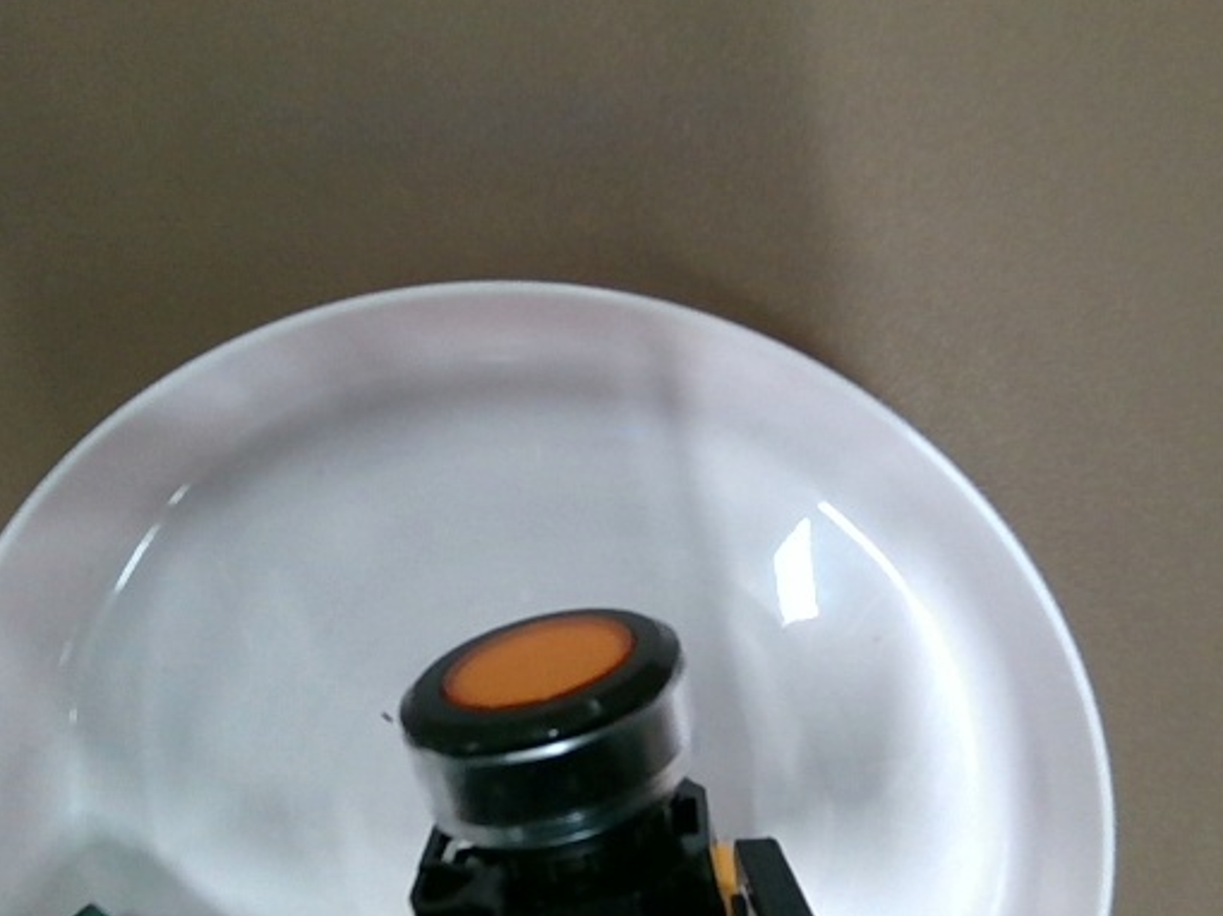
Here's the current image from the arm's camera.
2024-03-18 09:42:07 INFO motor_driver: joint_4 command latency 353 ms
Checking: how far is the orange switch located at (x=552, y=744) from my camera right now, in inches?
Around 4.1 inches.
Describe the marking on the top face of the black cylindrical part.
an orange oval or disc with a black rim
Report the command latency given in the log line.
353 ms
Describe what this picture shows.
A black and silver push-button-like part with an orange top is seen over a glossy white plate on a plain brown surface.
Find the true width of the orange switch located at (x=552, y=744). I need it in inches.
Around 1.3 inches.
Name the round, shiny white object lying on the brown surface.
a plate
